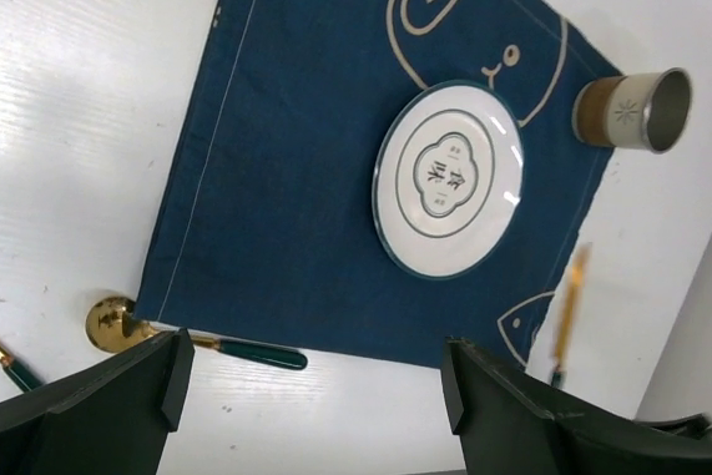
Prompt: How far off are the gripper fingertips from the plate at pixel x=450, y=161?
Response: The plate at pixel x=450, y=161 is 35.1 centimetres away.

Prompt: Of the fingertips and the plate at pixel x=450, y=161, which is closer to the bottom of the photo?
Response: The fingertips are nearer the bottom of the photo than the plate at pixel x=450, y=161.

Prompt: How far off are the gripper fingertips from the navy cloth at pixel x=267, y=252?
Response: The navy cloth at pixel x=267, y=252 is 25.2 centimetres away.

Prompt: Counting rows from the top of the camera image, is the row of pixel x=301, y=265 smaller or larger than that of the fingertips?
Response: The row number is smaller for pixel x=301, y=265.

